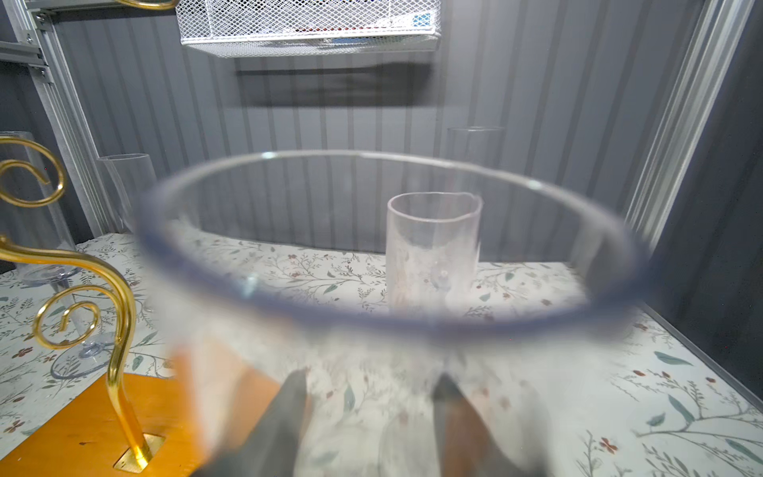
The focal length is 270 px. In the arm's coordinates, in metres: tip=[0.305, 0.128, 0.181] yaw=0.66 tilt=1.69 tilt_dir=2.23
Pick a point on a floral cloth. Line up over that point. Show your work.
Floral cloth: pixel (647, 414)
Spot straight below the gripper: below the image
Offset right in the image ≈ 0.275 m
Offset up in the image ≈ 0.112 m
Image right, in the arm's axes = (cos(yaw), sin(yaw)) = (cos(0.66), sin(0.66)) = (0.790, 0.613)
Image up, in the arm's axes = (-sin(yaw), cos(yaw)) = (-0.613, 0.790)
Move = offset right · image right + offset up · image up = 0.275 · (0.790, 0.613) + 0.112 · (-0.613, 0.790) = (0.149, 0.257) m
Target = tip + move = (0.305, 0.128) + (0.149, 0.257) = (0.454, 0.385) m
Distance to move = √(0.149² + 0.257²) = 0.297 m
Lined up before moving (within 0.02 m)? 0.297 ≥ 0.02, so no
